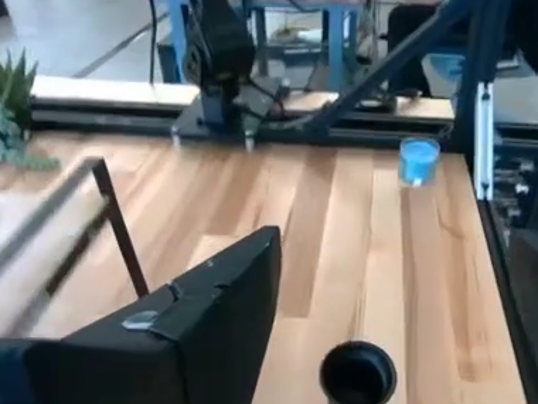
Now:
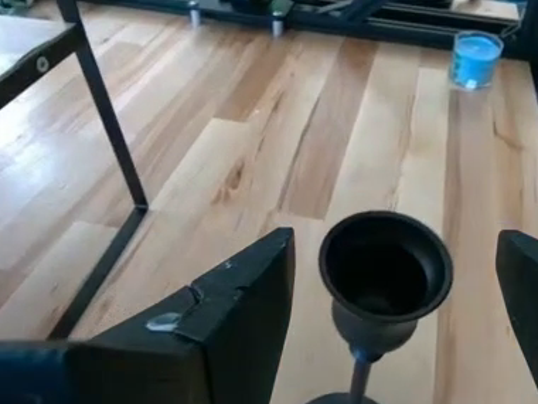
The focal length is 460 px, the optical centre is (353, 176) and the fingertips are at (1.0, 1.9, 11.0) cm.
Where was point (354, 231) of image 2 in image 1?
[338, 357]
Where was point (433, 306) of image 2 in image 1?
[387, 399]
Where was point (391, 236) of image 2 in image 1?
[362, 358]
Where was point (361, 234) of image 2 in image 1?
[343, 358]
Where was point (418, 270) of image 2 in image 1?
[379, 377]
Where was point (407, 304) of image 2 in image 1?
[373, 398]
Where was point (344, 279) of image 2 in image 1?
[333, 386]
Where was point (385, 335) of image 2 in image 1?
out of view
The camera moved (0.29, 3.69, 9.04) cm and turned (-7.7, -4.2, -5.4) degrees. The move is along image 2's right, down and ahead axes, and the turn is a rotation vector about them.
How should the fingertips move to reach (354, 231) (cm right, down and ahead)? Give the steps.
In image 1: (338, 357)
Lens distortion: small
With the camera's turn undone = (338, 357) rotated by (7.7, 4.2, 5.4) degrees = (358, 288)
Shift in y = 288 - 231 = 57 px
Pixels from centre = 288 - 176 = 112 px
Depth = (focal length * move down - pixels from centre * move ahead) / shift = (460 * 3.69 - 112 * 9.04) / 57 = (1697.4 - 1012.48) / 57 = 684.92 / 57 = 12.0 cm
Right of the camera = (x - centre x) * depth / focal length = (354 - 353) * 12.0 / 460 = 0.0 cm
Down from the camera = (y - centre y) * depth / focal length = (231 - 176) * 12.0 / 460 = 1.4 cm
Offset = (right, down, depth) - fingertips = (0.0, 1.4, 12.0) - (1.0, 1.9, 11.0) = (-1.0, -0.5, 1.0) cm
Between the fingers? maybe
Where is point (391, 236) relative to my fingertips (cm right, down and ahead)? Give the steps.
In image 1: (362, 358)
Lens distortion: small
With the camera's turn undone = (362, 358) rotated by (7.7, 4.2, 5.4) degrees = (381, 292)
Shift in y = 292 - 236 = 56 px
Pixels from centre = 292 - 176 = 116 px
Depth = (focal length * move down - pixels from centre * move ahead) / shift = (460 * 3.69 - 116 * 9.04) / 56 = (1697.4 - 1048.64) / 56 = 648.76 / 56 = 11.6 cm
Right of the camera = (x - centre x) * depth / focal length = (391 - 353) * 11.6 / 460 = 1.0 cm
Down from the camera = (y - centre y) * depth / focal length = (236 - 176) * 11.6 / 460 = 1.5 cm
Offset = (right, down, depth) - fingertips = (1.0, 1.5, 11.6) - (1.0, 1.9, 11.0) = (0.0, -0.4, 0.6) cm
Between the fingers? maybe
